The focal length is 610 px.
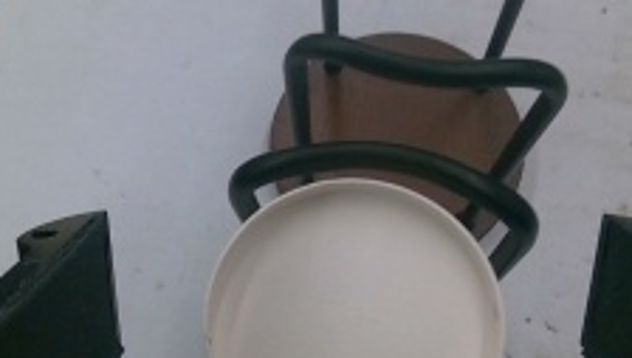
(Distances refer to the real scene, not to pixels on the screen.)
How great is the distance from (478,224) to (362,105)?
7.1cm

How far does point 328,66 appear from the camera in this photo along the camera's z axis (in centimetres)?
27.6

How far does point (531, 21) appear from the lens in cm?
29.9

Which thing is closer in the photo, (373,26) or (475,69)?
(475,69)

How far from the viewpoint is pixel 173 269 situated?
25.6 cm

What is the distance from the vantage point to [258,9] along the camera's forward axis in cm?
30.7

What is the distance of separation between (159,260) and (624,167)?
0.665 ft

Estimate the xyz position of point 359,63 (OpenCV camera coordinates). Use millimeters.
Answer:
(10, -26, 144)

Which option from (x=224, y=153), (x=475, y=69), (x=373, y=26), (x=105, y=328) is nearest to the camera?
(x=105, y=328)

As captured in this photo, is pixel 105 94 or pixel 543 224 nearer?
pixel 543 224

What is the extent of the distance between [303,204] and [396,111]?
160mm

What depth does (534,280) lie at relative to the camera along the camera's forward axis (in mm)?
248

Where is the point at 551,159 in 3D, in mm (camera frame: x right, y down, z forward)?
(101, -8, 269)

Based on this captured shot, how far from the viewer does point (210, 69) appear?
295 millimetres

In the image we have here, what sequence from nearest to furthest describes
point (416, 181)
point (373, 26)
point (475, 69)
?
point (475, 69)
point (416, 181)
point (373, 26)

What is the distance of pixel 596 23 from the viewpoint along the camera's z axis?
0.296 meters

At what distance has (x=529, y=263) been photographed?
25.1 cm

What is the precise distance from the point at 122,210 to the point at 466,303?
194 millimetres

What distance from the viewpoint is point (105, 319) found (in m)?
0.093

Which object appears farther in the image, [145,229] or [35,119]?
[35,119]

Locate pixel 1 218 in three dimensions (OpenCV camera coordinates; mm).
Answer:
(-141, 18, 268)

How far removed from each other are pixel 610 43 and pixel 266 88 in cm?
16.0

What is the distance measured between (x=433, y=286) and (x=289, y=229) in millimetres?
29
